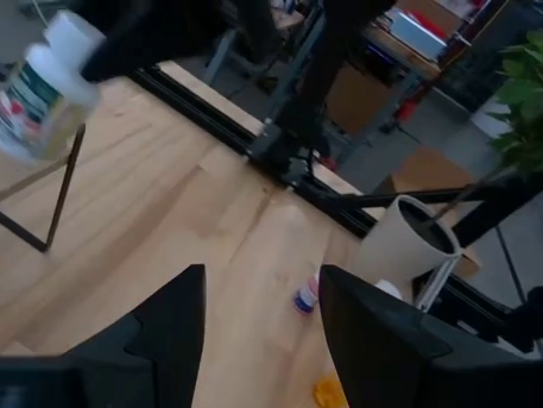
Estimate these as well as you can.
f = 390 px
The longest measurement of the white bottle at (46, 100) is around 10 cm.
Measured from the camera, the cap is 22 cm away.
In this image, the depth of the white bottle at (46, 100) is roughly 23 cm.
